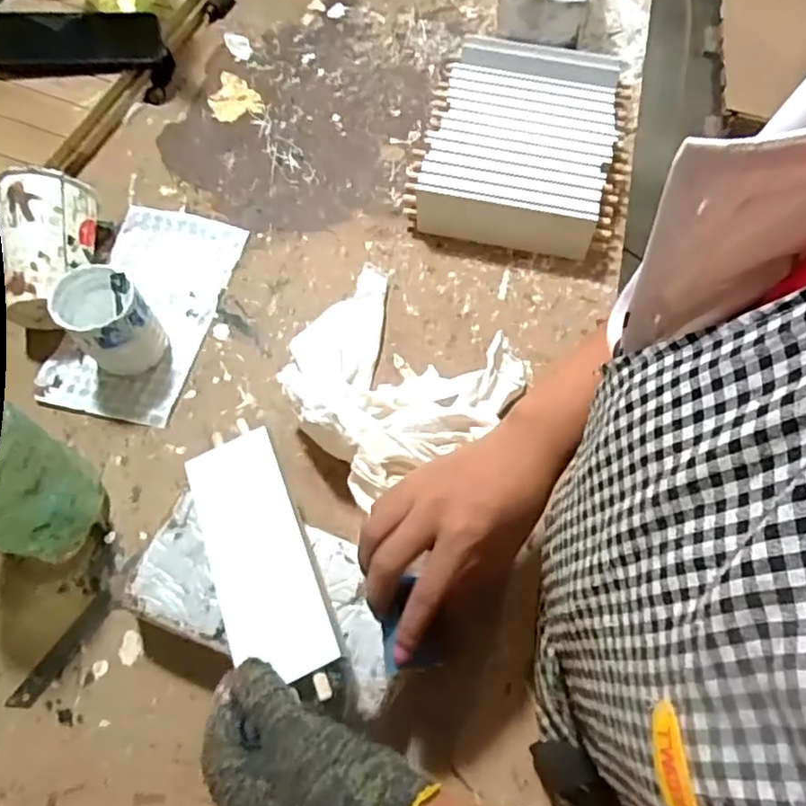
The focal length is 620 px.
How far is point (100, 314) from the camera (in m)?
0.510
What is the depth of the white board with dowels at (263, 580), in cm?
43.2
